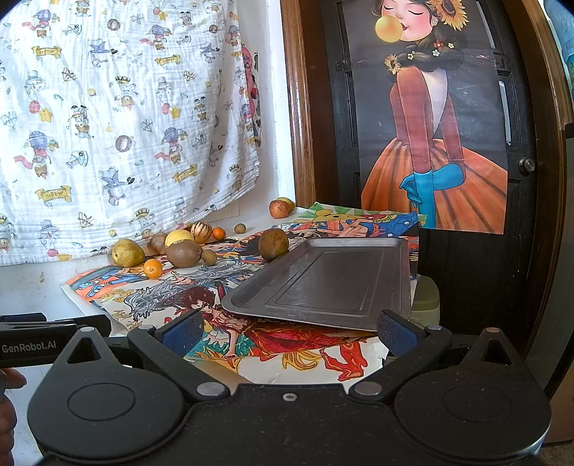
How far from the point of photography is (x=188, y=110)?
0.524 m

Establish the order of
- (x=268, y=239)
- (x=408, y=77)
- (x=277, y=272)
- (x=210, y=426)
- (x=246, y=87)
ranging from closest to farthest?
(x=210, y=426) < (x=277, y=272) < (x=268, y=239) < (x=246, y=87) < (x=408, y=77)

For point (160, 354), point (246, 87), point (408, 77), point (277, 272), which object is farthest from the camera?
point (408, 77)

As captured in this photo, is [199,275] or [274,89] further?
[274,89]

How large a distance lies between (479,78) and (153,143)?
106.1cm

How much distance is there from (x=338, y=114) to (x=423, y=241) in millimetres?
598

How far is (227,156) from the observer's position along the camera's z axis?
673 millimetres

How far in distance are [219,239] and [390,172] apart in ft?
2.242

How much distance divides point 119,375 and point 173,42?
2.295ft

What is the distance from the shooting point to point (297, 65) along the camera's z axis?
0.760 metres

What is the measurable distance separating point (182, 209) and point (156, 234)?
0.287 ft

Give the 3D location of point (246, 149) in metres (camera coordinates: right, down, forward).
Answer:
(-0.128, -0.280, 0.725)

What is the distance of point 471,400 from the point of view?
0.143 ft

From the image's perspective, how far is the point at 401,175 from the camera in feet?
3.005

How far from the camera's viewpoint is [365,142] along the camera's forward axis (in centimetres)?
94.6

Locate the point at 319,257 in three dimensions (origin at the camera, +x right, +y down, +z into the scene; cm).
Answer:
(4.8, 1.7, 44.9)

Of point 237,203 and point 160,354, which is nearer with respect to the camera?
point 160,354

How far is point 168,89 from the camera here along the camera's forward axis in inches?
18.54

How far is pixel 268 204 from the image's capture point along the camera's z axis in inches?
35.21

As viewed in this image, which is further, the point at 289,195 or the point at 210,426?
the point at 289,195

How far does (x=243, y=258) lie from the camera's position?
18.28 inches

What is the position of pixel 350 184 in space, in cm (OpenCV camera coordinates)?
(23.6, -25.0, 102.6)

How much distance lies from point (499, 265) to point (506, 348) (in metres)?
1.047
